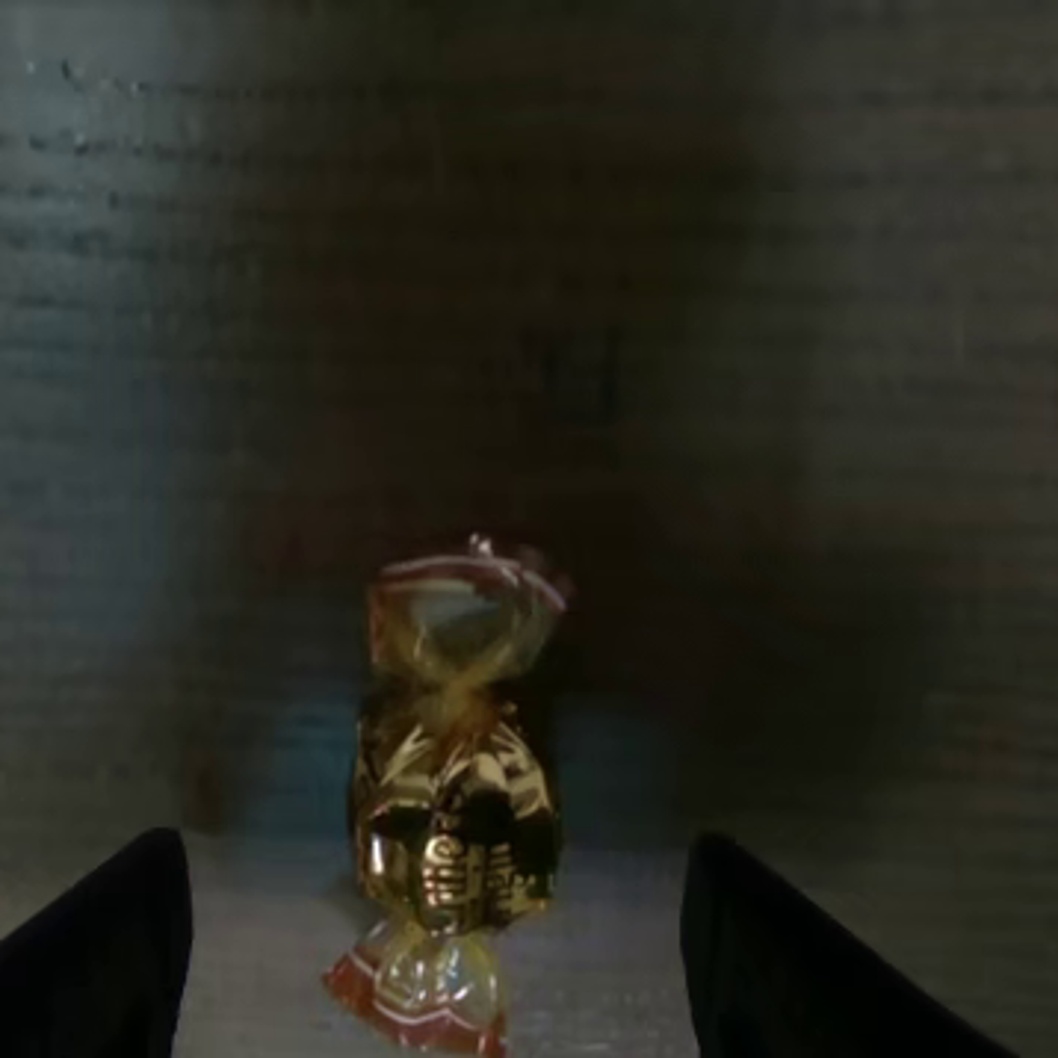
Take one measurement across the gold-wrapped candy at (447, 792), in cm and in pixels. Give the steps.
Physical size ~ 2.0 cm
Endpoints: (349, 781), (554, 805)
Size in the image = sqrt((554 - 349)**2 + (805 - 781)**2) = 206 px
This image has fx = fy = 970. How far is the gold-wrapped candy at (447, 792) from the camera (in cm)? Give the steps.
Depth = focal length * physical size / size in the image = 970 * 2.0 / 206 = 9.4 cm
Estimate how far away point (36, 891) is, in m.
0.110
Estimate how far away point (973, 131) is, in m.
0.078
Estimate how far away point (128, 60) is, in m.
0.076
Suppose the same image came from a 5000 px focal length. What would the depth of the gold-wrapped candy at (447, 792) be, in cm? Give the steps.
Depth = focal length * physical size / size in the image = 5000 * 2.0 / 206 = 48.5 cm
